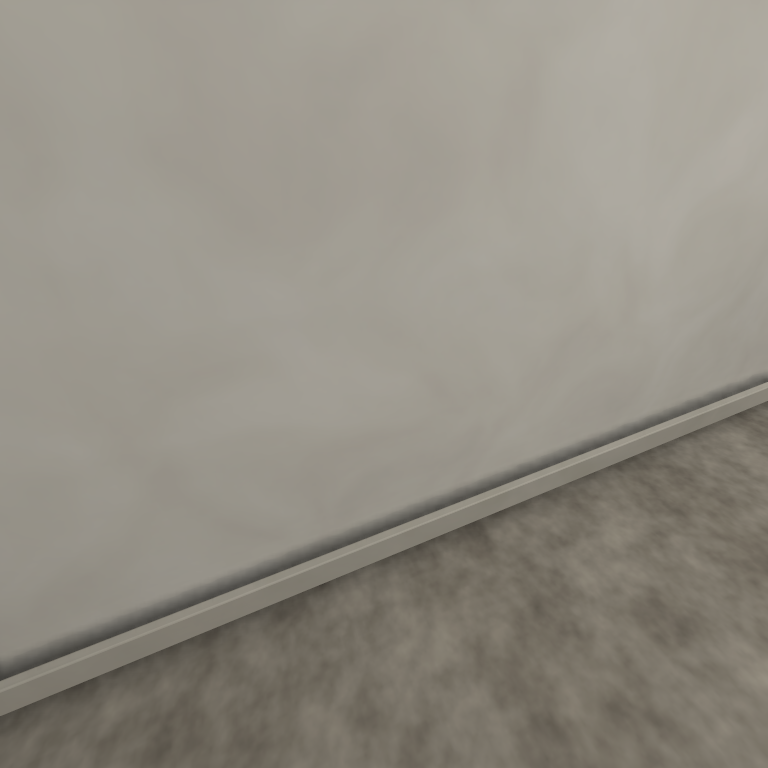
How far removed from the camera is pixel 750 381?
1.405 m

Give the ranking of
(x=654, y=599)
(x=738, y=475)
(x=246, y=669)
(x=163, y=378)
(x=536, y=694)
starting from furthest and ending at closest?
1. (x=738, y=475)
2. (x=654, y=599)
3. (x=246, y=669)
4. (x=536, y=694)
5. (x=163, y=378)

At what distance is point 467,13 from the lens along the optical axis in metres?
0.531

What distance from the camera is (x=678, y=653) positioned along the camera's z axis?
0.787m

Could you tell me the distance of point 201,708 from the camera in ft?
2.531

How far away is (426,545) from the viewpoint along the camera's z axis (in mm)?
1047

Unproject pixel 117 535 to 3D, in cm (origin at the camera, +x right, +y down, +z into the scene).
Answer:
(-52.0, 29.5, 72.4)

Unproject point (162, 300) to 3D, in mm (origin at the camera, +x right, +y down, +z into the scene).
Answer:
(-335, -126, 562)

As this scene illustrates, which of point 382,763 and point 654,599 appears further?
point 654,599

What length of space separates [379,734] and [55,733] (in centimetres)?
66.1

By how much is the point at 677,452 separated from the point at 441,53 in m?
1.373

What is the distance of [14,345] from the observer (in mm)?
521

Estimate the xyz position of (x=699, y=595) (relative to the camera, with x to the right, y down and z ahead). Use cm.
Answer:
(74.7, 50.1, 88.0)

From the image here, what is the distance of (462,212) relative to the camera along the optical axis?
66.9 centimetres

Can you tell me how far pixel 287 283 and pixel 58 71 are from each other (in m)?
0.340

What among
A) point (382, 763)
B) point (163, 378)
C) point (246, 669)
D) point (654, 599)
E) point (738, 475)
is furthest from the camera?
point (738, 475)

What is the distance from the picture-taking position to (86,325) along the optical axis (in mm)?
541

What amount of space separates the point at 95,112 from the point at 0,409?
0.440 metres

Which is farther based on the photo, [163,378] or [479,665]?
[479,665]

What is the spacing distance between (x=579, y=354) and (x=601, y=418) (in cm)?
30.6

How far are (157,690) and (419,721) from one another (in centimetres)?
56.5

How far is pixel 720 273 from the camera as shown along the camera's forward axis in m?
1.027

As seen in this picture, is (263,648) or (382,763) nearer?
(382,763)
